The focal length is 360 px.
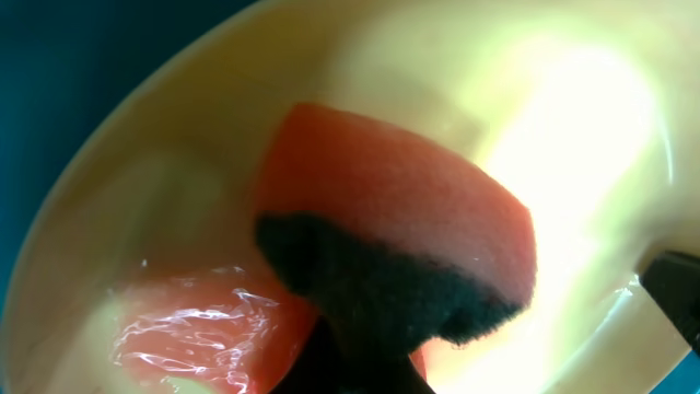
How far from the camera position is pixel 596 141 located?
0.09 m

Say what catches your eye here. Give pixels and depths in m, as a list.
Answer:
- plate [569, 109]: 0.085 m
- sponge [405, 208]: 0.075 m

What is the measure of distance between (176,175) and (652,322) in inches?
6.35

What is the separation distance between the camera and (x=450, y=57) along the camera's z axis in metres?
0.07

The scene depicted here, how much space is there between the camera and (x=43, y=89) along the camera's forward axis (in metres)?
0.06

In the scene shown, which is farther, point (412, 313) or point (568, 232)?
point (568, 232)

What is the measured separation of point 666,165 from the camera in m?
0.10

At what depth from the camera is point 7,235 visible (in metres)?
0.07

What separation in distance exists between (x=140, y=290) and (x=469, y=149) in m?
0.08

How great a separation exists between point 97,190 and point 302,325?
54 mm

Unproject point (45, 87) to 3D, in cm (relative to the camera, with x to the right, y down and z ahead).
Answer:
(-5.3, -1.9, 6.0)

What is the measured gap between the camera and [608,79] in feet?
0.28

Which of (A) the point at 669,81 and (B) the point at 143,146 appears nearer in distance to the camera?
(B) the point at 143,146

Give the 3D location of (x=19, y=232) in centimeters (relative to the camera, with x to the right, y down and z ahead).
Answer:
(-6.6, 0.7, 7.0)

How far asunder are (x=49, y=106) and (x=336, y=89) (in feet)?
0.17

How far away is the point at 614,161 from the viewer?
0.313ft

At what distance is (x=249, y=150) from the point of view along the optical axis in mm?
74

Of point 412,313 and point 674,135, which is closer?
point 412,313
